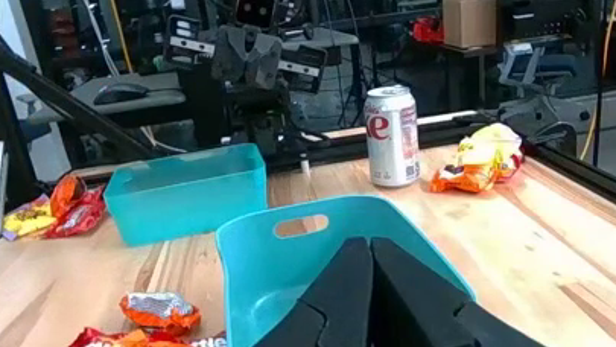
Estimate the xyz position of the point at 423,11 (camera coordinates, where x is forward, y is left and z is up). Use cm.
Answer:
(337.9, -80.2, 112.1)

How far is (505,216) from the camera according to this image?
1.728 ft

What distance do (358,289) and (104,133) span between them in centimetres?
71.6

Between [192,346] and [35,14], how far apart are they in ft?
12.19

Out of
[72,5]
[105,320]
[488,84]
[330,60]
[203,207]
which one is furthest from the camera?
[72,5]

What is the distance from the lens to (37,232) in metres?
0.66

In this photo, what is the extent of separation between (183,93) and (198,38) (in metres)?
0.64

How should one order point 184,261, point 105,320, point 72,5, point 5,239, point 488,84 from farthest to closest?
point 72,5, point 488,84, point 5,239, point 184,261, point 105,320

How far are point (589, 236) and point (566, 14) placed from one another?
7.413 ft

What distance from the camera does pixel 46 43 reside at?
11.402 ft

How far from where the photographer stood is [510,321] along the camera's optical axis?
14.44 inches

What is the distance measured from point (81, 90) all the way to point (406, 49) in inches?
104.52

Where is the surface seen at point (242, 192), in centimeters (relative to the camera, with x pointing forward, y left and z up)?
(58.6, 7.6, -2.2)

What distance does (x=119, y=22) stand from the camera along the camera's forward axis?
3.26 metres

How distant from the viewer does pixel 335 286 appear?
79 mm

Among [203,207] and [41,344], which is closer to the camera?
[41,344]

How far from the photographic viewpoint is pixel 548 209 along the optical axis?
0.53 metres

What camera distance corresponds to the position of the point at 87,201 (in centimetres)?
69.1

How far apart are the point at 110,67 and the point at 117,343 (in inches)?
122.97

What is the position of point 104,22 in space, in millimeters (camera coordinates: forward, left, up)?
(3348, 1364, 1016)

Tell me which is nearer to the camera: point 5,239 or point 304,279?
point 304,279

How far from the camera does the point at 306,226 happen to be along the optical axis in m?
0.48

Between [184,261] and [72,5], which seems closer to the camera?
[184,261]
